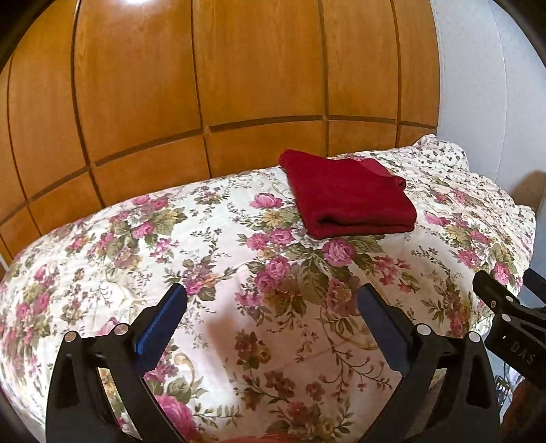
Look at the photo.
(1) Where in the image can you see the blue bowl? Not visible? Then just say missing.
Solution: missing
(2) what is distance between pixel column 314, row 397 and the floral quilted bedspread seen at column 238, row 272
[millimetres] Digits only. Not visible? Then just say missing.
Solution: 179
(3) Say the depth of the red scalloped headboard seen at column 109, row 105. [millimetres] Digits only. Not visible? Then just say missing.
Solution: missing
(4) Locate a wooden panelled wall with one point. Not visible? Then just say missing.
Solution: column 204, row 85
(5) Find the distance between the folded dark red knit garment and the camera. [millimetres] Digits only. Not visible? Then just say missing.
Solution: 325
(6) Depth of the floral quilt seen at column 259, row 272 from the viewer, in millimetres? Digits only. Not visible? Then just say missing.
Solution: 268
